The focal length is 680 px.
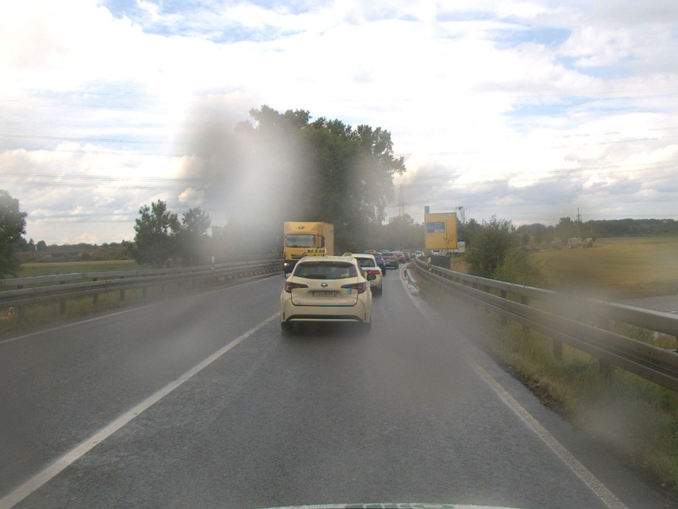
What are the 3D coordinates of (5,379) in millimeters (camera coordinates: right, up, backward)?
(-3995, -1427, -8363)

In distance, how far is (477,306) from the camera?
659 inches

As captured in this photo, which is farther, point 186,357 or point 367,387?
point 186,357

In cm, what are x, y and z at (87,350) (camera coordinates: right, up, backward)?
(-394, -142, -1088)

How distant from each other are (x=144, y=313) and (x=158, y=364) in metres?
8.07

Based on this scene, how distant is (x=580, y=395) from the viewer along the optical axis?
7.08m

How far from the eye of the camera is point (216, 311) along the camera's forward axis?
17.6 m

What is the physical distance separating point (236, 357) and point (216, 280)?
76.4ft

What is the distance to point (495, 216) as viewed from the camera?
91.8 feet

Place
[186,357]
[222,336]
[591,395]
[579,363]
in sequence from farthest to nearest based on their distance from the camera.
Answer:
[222,336], [186,357], [579,363], [591,395]

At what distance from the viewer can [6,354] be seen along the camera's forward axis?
1024cm

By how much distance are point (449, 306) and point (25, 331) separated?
10.1 m

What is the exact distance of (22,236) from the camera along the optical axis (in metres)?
44.6

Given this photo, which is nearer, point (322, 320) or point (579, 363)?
point (579, 363)

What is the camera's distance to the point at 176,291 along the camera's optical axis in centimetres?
2410

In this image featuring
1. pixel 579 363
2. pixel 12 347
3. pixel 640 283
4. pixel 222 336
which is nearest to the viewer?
pixel 579 363

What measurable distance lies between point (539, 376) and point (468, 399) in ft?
4.40

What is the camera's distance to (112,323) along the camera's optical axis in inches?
586

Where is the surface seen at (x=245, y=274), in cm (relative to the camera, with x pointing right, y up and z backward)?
(-524, -108, -3880)

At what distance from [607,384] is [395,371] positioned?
259 cm

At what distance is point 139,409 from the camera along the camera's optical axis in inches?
264

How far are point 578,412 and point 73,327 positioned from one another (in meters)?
10.6
